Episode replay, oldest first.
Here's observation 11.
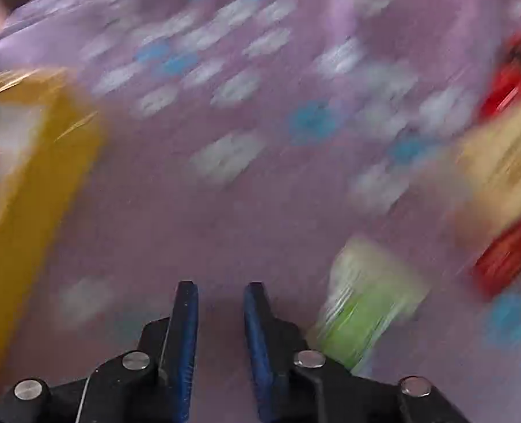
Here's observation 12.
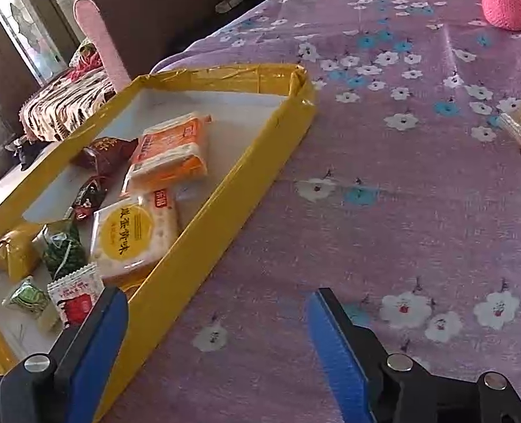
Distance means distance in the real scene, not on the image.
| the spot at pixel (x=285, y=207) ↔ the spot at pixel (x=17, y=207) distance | 10 inches |
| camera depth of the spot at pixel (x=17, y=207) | 12 inches |
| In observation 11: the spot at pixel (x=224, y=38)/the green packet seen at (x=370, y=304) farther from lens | the spot at pixel (x=224, y=38) |
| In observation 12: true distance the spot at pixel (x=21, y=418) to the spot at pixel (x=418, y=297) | 7 inches |
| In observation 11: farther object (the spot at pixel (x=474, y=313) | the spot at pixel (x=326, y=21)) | the spot at pixel (x=326, y=21) |
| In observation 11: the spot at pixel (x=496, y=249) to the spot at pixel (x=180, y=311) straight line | 5 inches |
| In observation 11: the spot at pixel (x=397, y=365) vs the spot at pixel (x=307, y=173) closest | the spot at pixel (x=397, y=365) |
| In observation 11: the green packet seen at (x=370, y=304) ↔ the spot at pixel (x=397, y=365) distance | 1 inch |
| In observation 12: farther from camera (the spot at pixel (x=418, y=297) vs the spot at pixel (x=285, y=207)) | the spot at pixel (x=285, y=207) |
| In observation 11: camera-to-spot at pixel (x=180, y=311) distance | 4 inches |
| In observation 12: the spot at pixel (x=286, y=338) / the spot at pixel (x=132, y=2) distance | 57 inches |
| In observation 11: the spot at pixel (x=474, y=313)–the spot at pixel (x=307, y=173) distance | 4 inches |
